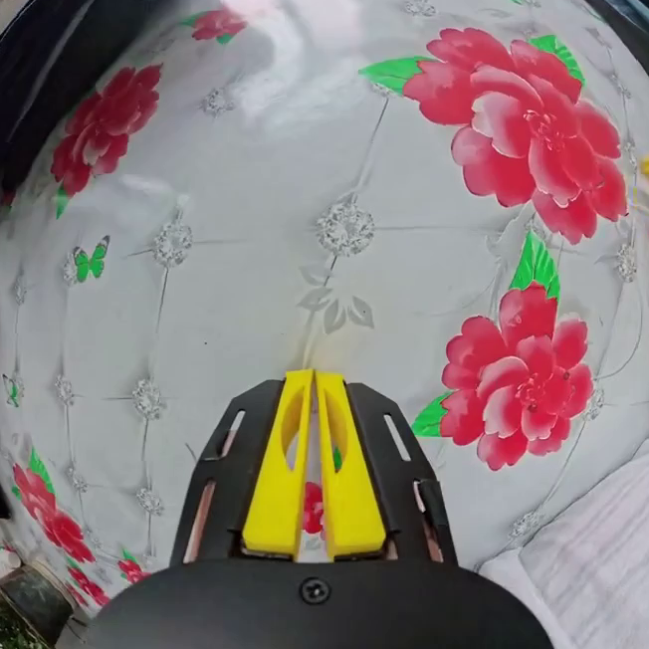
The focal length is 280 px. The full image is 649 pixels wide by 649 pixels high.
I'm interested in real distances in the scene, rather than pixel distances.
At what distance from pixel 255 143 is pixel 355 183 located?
0.191 feet

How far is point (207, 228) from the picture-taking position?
0.136m

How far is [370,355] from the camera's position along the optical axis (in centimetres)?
13.4

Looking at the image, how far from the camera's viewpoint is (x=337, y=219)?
13.1cm

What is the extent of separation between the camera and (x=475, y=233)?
0.125m

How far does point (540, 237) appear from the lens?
122 millimetres

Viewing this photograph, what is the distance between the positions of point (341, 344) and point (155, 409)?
0.393 ft

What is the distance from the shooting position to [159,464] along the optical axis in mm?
149

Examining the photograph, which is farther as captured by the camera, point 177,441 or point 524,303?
point 177,441

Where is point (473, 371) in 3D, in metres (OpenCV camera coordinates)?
(0.076, 0.022, 0.130)

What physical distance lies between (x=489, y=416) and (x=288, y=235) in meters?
0.139

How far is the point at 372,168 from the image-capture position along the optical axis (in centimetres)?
12.7

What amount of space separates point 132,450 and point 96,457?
0.050 m

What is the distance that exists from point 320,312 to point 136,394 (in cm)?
12.5

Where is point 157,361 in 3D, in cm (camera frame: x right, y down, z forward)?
(-9.7, 1.9, 14.4)

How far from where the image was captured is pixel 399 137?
0.125 m

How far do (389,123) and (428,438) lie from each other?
0.163m

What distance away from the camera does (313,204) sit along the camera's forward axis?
13.1 centimetres

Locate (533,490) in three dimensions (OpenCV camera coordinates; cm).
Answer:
(14.2, 10.4, 13.3)

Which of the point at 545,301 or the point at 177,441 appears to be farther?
the point at 177,441
